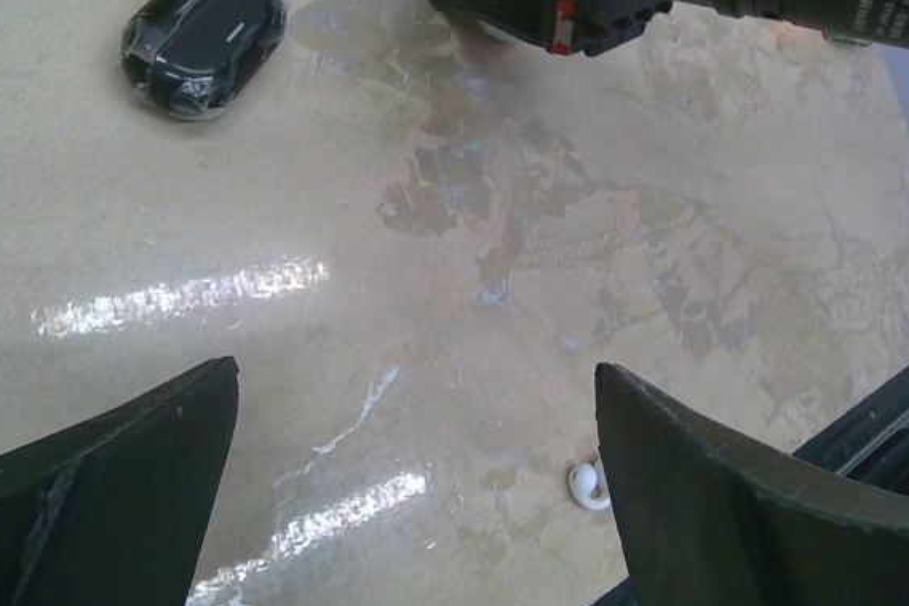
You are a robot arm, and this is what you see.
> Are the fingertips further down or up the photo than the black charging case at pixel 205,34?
The fingertips are further down in the photo.
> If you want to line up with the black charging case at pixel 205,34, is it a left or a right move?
That's left.
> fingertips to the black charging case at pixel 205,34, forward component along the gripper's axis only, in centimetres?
Something like 11.4 centimetres.
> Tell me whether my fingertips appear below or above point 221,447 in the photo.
The fingertips appear above point 221,447 in the photo.
